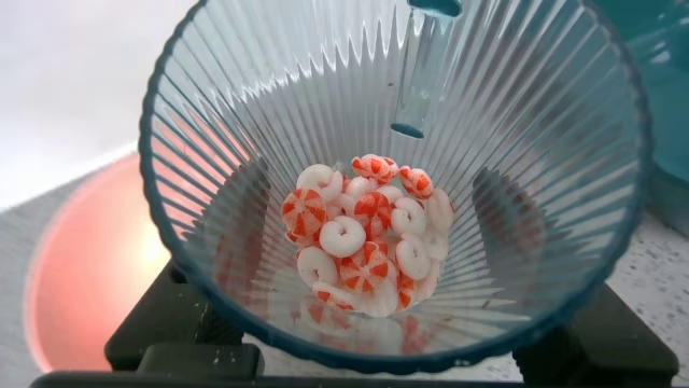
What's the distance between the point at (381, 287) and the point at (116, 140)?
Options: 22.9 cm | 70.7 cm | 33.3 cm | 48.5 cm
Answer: 33.3 cm
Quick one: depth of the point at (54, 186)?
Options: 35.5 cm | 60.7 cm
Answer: 35.5 cm
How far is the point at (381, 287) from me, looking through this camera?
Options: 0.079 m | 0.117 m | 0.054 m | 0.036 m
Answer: 0.117 m
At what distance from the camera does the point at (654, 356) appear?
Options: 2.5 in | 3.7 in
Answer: 2.5 in
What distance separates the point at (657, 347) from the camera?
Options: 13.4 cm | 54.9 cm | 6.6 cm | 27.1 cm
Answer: 6.6 cm
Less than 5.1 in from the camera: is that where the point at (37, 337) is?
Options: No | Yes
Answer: No
